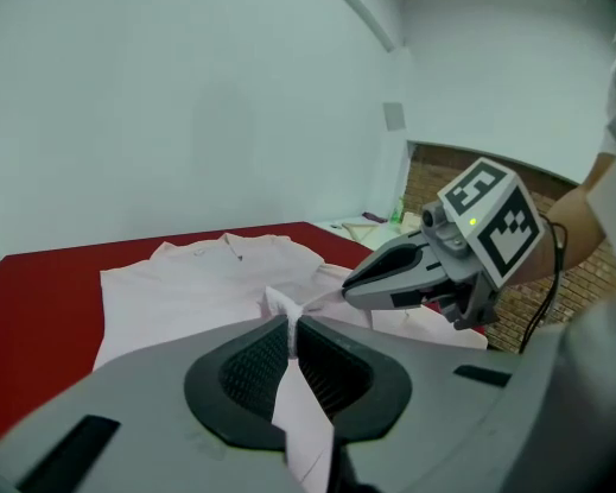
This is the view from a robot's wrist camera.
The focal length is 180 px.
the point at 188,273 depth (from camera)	0.331 m.
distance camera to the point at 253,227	0.686 m.
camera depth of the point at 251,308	0.279 m.
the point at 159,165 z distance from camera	0.378 m.
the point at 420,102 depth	0.994 m.
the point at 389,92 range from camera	0.986 m.
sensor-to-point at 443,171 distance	1.161 m.
